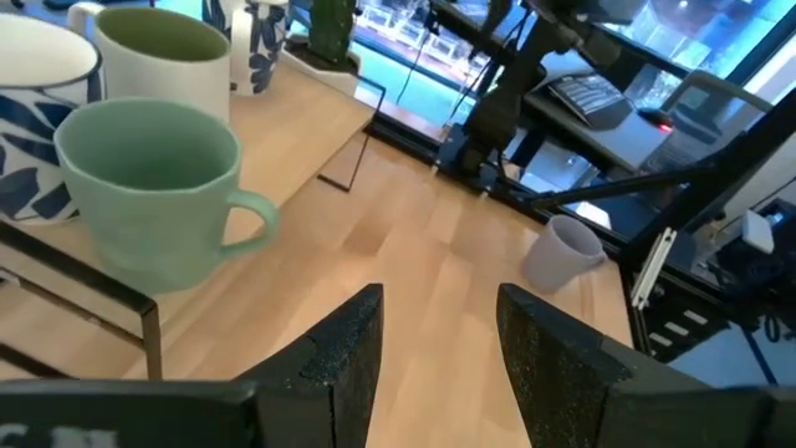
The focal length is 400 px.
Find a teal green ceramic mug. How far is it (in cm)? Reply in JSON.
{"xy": [147, 151], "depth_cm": 24.9}
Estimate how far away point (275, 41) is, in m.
0.437
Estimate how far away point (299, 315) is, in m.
0.459
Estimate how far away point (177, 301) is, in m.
0.263
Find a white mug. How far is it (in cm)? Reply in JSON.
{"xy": [169, 49], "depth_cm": 34.7}
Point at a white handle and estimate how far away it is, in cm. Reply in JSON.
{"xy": [78, 19], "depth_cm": 31.9}
